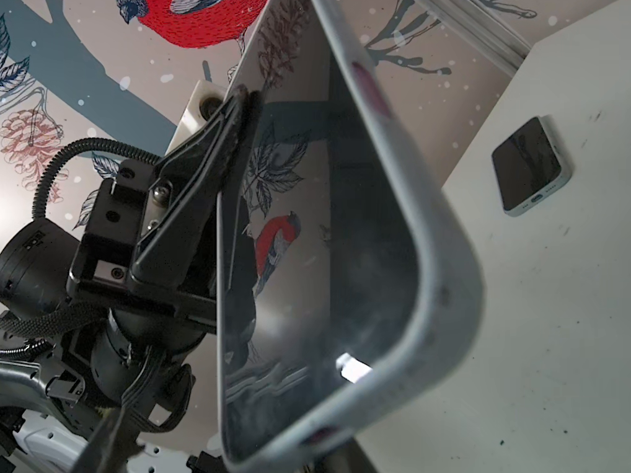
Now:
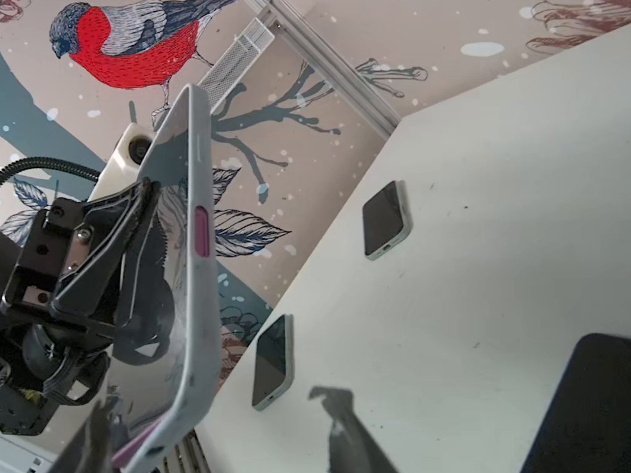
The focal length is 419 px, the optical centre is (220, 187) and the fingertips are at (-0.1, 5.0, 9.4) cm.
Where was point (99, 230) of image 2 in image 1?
[178, 185]
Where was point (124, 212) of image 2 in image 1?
[208, 150]
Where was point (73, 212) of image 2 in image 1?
[144, 173]
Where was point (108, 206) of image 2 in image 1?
[188, 151]
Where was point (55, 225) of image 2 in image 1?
[126, 187]
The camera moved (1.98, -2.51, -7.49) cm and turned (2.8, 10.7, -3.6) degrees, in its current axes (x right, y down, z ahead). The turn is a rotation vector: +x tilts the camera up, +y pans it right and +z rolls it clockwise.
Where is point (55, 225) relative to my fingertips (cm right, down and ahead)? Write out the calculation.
Match in image 1: (126, 187)
Lens distortion: small, but non-square pixels can throw off triangulation
Estimated depth ≈ 25.1 cm
Right of the camera ≈ -9.9 cm
Down from the camera ≈ 2.1 cm
Offset = (right, down, depth) − fingertips = (-9.9, 2.1, 25.1) − (-0.1, 5.0, 9.4) = (-9.8, -2.9, 15.7) cm
Between the fingers? no
